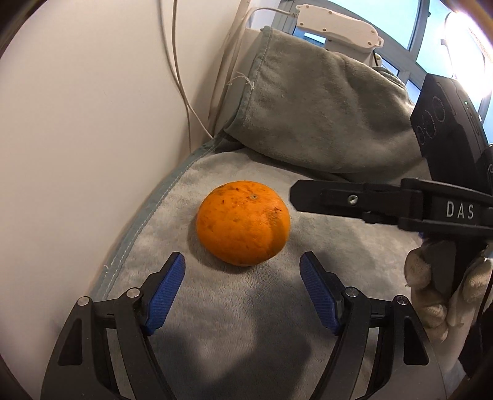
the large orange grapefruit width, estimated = 7 centimeters
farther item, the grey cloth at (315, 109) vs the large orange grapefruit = the grey cloth
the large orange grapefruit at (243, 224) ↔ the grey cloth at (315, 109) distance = 19 centimeters
